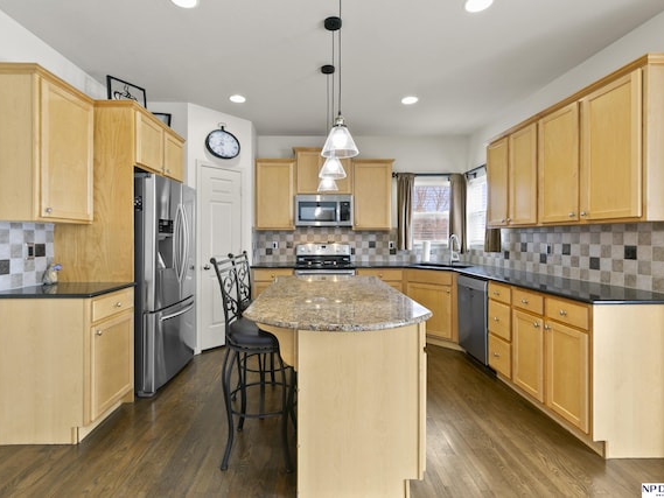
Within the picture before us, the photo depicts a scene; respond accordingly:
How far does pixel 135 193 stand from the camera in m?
2.73

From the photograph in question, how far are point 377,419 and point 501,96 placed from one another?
341cm

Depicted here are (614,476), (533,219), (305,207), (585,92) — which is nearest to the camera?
(614,476)

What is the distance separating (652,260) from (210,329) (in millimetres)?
3868

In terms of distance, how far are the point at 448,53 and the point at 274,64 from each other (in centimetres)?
139

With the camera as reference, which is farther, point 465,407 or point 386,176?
point 386,176

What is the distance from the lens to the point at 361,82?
10.8ft

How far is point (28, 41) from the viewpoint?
2451mm

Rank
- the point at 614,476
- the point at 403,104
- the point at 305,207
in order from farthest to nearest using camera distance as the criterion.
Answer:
the point at 305,207
the point at 403,104
the point at 614,476

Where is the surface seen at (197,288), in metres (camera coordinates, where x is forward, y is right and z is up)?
(3.86, -1.47, -0.43)

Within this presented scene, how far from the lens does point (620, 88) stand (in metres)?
2.12

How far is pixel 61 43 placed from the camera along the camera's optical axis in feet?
8.54

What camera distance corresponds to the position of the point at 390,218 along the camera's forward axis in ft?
15.5

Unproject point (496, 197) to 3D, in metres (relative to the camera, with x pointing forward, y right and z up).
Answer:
(3.48, 1.59, 0.50)

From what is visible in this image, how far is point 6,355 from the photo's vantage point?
81.7 inches

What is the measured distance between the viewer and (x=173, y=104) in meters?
3.79

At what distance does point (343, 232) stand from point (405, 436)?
11.6ft

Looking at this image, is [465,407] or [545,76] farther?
[545,76]

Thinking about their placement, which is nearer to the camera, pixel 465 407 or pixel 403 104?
pixel 465 407

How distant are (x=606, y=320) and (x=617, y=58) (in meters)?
1.92

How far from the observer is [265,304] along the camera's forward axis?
1.79m

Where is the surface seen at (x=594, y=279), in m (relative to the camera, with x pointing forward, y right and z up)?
(2.75, 1.99, -0.23)

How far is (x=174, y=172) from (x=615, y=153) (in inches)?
135
